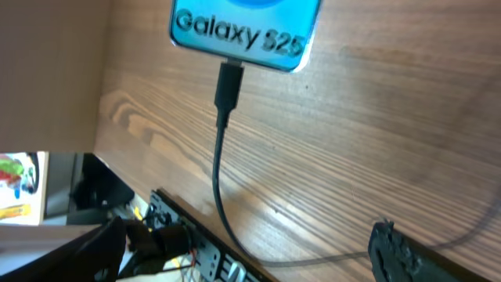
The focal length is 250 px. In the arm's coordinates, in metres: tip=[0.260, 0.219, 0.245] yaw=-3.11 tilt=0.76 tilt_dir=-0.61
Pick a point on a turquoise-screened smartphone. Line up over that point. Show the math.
Turquoise-screened smartphone: pixel (256, 31)
Spot straight below the gripper: (380, 170)
Offset right in the image ≈ -0.014 m
Offset up in the image ≈ 0.086 m
Image right, in the arm's axes = (cos(yaw), sin(yaw)) = (cos(-3.11), sin(-3.11)) = (-1.000, -0.032)
Image up, in the arm's axes = (-sin(yaw), cos(yaw)) = (0.032, -1.000)
Move = offset right × image right + offset up × image up = -0.014 × (-1.000, -0.032) + 0.086 × (0.032, -1.000) = (0.017, -0.086) m
New position = tip + move = (0.260, 0.219) + (0.017, -0.086) = (0.277, 0.133) m
Distance to move = √(0.017² + (-0.086)²) = 0.088 m
Lined up before moving (within 0.02 m)? 0.088 ≥ 0.02, so no
